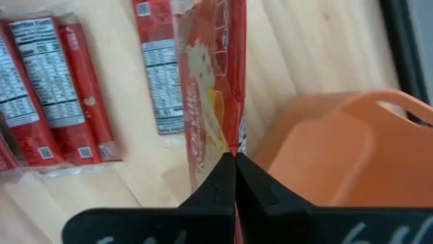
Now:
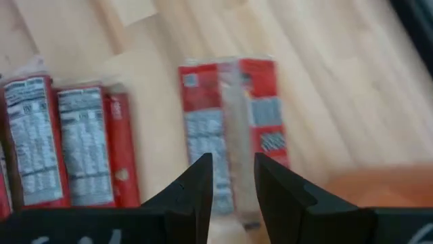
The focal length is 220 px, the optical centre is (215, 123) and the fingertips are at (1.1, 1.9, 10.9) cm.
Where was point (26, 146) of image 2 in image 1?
out of view
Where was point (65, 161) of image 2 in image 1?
[34, 90]
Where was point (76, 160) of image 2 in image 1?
[44, 89]
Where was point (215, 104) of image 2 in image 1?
[169, 34]
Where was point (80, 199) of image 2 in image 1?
[55, 121]
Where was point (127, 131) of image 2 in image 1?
[87, 61]
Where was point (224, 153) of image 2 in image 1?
[179, 80]
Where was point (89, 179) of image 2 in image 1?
[60, 105]
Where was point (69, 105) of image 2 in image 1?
[24, 36]
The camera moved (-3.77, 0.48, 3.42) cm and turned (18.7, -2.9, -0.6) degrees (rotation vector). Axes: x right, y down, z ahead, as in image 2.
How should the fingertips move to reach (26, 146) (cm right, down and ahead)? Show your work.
Same point in image 1: out of view, so can't triangulate
Depth ≈ 19.1 cm
Right of the camera ≈ -16.6 cm
Down from the camera ≈ 2.0 cm
Offset = (right, down, depth) - fingertips = (-16.6, 2.0, 19.1) - (1.1, 1.9, 10.9) = (-17.7, 0.1, 8.2) cm
Between the fingers? no
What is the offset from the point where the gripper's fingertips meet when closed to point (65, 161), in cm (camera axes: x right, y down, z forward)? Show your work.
Same point in image 1: (34, 90)
Lens distortion: small
Corrected for the turn = (34, 90) rotated by (-18.7, 2.9, 0.6) degrees = (51, 161)
Shift in x = 51 - 65 = -14 px
Pixels from centre = 51 - 215 = -164 px
Depth = (focal length × move right - pixels from centre × move ahead) / shift = (220 × (-3.77) - (-164) × 3.42) / (-14) = (-829.4 - (-560.88)) / (-14) = -268.52 / (-14) = 19.2 cm
Right of the camera ≈ -13.3 cm
Down from the camera ≈ 3.3 cm
Offset = (right, down, depth) - fingertips = (-13.3, 3.3, 19.2) - (1.1, 1.9, 10.9) = (-14.4, 1.4, 8.3) cm
Between the fingers? no
